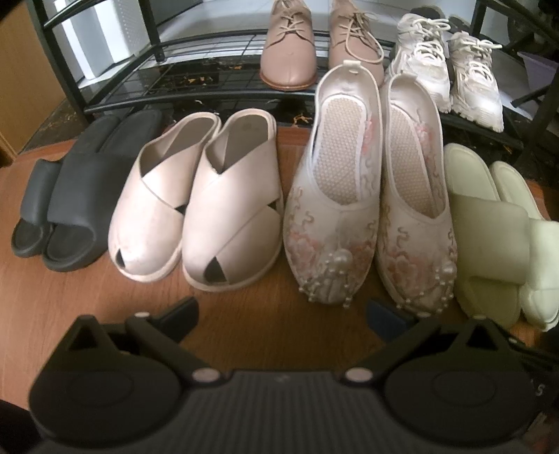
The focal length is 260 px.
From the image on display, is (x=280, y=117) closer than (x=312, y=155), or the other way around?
(x=312, y=155)

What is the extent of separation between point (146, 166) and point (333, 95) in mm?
220

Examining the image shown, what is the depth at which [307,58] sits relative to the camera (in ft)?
0.913

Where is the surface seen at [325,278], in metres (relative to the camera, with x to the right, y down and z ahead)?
(0.029, 0.027, 0.168)

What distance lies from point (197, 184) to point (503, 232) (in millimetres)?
290

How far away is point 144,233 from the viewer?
20.9 centimetres

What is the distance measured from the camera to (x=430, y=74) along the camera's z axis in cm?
23.9

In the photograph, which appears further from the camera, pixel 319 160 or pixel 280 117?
pixel 280 117

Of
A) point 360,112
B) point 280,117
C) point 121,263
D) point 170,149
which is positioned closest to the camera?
point 121,263

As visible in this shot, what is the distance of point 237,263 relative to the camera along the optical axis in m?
0.203

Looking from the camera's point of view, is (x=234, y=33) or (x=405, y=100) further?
(x=234, y=33)

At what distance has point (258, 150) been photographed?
229mm

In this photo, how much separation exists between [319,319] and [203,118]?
29.1 centimetres

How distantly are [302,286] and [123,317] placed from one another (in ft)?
0.583

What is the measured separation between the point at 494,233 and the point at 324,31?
50.3 cm

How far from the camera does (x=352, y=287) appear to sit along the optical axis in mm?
181

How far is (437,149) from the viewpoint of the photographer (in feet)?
0.702

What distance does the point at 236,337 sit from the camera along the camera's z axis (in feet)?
0.669

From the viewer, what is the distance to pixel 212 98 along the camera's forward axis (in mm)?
307

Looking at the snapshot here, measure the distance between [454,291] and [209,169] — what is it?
0.253 metres

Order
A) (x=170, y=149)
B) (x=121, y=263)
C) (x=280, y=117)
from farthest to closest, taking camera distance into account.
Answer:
(x=280, y=117)
(x=170, y=149)
(x=121, y=263)

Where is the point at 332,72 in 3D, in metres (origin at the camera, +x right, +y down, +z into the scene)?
(0.050, -0.161, 0.211)

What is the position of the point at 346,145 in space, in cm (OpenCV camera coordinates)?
(6.5, -9.2, 24.3)
